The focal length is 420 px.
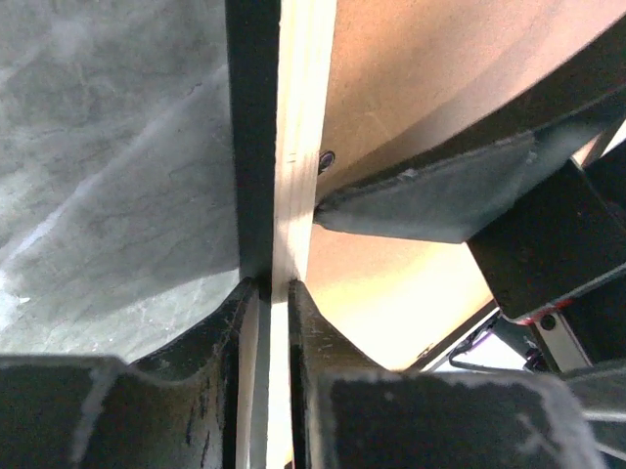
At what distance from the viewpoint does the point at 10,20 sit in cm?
7.0

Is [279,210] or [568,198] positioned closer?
[279,210]

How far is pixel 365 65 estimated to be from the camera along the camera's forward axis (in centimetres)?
12.0

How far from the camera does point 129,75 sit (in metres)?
0.089

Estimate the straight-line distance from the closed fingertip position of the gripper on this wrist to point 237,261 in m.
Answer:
0.018

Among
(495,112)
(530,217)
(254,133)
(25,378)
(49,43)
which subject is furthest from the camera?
(530,217)

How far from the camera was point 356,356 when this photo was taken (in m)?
0.082

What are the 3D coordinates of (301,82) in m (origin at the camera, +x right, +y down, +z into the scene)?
(-0.003, -0.036, 0.099)

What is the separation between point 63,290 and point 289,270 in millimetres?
66

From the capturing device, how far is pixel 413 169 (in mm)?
130

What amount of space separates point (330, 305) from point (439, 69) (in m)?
0.116

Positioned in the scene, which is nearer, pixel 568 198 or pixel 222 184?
pixel 222 184

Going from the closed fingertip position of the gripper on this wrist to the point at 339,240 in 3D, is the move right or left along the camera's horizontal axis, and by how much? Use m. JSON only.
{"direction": "right", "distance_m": 0.025}

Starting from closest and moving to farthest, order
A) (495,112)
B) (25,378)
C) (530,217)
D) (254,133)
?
(25,378) → (254,133) → (495,112) → (530,217)

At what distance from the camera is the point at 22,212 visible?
0.299 feet

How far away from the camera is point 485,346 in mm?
557

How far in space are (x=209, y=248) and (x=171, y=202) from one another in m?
0.026

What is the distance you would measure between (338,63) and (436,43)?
0.040m

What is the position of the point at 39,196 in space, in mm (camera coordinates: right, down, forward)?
(-62, -8, 92)

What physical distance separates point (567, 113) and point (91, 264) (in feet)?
0.463

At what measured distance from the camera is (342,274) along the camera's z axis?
7.69 inches

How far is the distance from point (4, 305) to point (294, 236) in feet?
0.262

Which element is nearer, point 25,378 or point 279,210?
point 25,378

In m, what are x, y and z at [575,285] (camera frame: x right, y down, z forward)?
(0.087, 0.017, 0.144)

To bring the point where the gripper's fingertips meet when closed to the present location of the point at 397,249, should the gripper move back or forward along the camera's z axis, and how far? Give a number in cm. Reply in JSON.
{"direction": "forward", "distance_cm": 6.7}

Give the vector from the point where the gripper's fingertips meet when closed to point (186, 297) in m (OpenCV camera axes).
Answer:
(-0.031, 0.004, -0.001)

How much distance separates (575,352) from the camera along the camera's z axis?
14.8 cm
